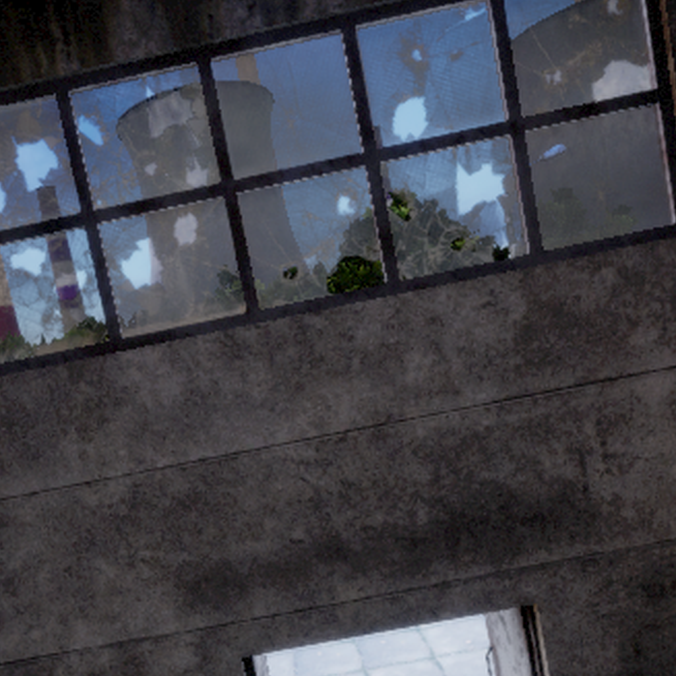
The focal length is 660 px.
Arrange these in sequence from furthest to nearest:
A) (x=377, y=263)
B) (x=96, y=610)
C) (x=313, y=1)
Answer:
(x=377, y=263) → (x=313, y=1) → (x=96, y=610)

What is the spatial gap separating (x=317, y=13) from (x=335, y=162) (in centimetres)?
105

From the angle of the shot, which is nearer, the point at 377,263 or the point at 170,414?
the point at 170,414

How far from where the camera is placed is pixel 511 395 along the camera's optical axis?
17.4ft

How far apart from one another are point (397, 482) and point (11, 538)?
3110mm

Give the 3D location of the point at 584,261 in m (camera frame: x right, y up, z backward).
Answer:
(1.80, 0.53, -5.40)

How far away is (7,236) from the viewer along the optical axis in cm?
498

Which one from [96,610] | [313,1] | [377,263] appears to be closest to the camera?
[96,610]

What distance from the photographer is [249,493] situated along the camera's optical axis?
5.05 m

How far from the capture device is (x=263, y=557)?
504 centimetres

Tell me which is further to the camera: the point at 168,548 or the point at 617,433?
the point at 617,433

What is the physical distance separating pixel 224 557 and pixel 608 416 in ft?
10.4

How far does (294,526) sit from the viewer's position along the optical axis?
508cm

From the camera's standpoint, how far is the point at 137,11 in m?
5.10

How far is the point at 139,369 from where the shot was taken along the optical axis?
4.99m

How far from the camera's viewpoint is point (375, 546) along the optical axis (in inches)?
203

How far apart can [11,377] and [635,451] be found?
16.0 feet

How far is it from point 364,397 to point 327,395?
288 millimetres

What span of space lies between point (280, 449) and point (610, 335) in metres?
2.66

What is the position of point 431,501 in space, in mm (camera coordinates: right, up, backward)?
(704, -1304, -5208)

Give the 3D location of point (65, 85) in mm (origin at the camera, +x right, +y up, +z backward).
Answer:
(-2096, 1887, -5077)

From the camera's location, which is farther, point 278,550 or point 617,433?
point 617,433

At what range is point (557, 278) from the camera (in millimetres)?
5377
